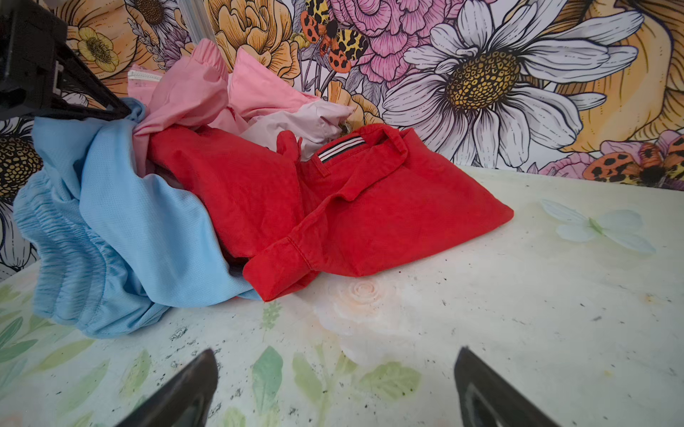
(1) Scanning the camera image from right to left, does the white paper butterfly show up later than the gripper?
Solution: no
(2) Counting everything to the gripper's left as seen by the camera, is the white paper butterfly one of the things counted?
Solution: no
